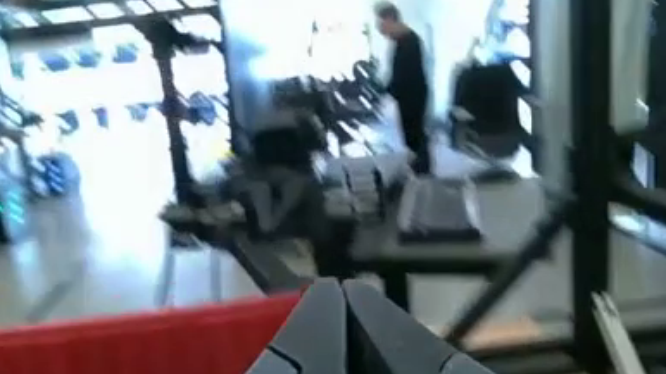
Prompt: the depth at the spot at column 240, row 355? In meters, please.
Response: 0.519 m

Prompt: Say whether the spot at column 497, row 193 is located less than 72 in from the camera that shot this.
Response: yes

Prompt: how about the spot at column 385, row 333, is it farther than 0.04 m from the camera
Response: yes

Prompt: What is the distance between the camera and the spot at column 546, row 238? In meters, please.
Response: 0.695 m

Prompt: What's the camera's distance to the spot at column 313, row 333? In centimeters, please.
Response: 7.9 cm

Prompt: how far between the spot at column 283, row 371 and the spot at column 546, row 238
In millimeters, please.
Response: 681 mm

